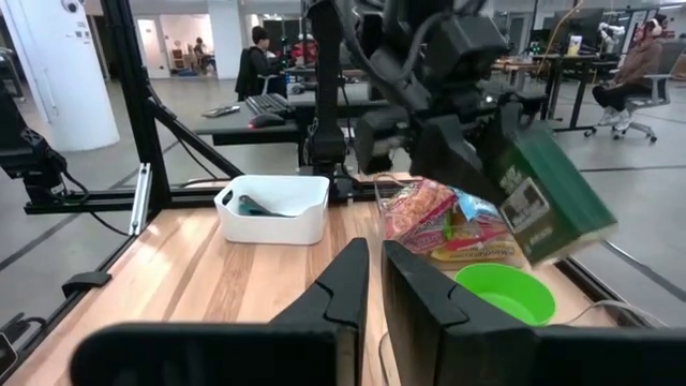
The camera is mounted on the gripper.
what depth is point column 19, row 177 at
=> around 706 millimeters
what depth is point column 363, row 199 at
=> around 794 millimeters
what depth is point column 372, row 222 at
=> around 701 millimeters
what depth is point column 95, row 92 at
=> around 3487 millimeters
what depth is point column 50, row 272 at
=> around 1939 millimeters
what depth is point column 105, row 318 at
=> around 458 millimeters
